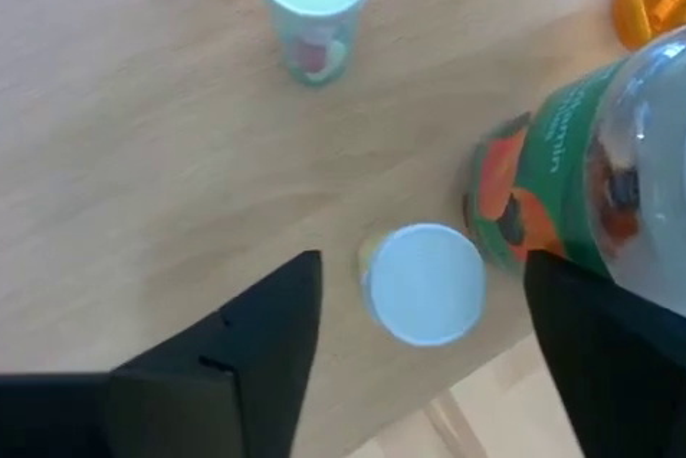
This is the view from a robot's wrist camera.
Centering the tool tip on the green-labelled bottle @ (x=610, y=176) calls for a sideways translation of 29 mm to the right.
Lining my fingers up with the small yellowish white-capped bottle @ (x=424, y=283) takes a sideways move of 3 mm to the left.
